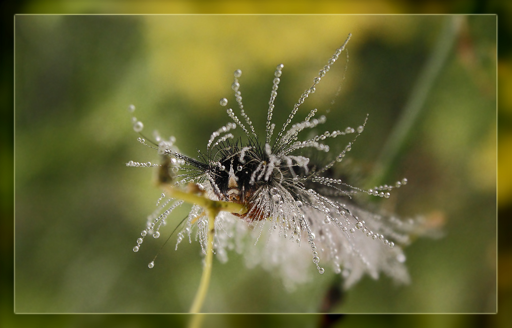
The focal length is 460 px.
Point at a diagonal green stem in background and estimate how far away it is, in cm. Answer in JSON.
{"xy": [417, 98], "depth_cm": 4.2}
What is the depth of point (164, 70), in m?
0.042
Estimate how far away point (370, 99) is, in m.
0.042
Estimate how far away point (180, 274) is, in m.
0.040
